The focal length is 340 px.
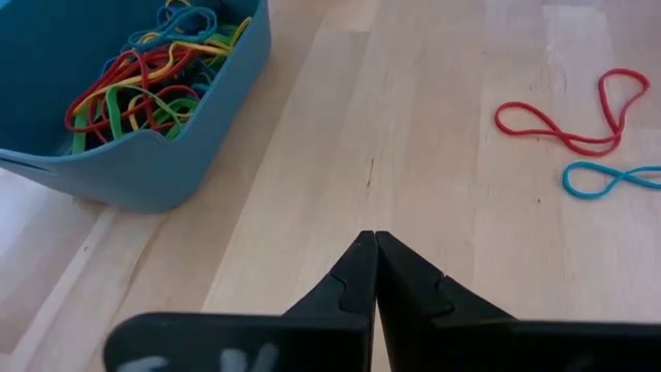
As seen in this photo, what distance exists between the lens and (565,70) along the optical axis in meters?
0.249

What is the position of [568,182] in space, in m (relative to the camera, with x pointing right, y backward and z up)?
(0.142, -0.200, 0.004)

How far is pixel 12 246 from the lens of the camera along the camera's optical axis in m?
0.212

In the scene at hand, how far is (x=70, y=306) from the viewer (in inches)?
7.43

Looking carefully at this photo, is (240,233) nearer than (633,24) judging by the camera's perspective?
Yes

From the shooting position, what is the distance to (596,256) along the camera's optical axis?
0.178 meters

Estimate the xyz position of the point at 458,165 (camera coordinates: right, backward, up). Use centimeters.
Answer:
(8.0, -21.4, 1.5)

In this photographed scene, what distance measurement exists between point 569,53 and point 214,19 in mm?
282

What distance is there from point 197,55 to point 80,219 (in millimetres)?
139

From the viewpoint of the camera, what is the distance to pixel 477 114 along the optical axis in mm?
235

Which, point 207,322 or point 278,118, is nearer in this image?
point 207,322

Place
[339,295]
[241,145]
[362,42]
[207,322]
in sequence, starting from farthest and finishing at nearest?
[362,42] > [241,145] > [339,295] > [207,322]

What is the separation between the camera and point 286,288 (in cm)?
18.4

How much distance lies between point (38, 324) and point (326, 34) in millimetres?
285

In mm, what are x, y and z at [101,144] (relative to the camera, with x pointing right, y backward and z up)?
(-154, -220, 30)

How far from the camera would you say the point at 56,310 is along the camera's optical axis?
188mm

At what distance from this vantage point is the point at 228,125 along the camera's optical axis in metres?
0.232

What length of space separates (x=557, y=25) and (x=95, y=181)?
1.152 ft

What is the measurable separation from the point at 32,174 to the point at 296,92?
0.168 metres

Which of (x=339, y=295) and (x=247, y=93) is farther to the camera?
(x=247, y=93)

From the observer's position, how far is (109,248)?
205 millimetres

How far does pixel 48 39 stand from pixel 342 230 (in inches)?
9.56

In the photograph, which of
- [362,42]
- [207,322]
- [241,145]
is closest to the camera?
[207,322]
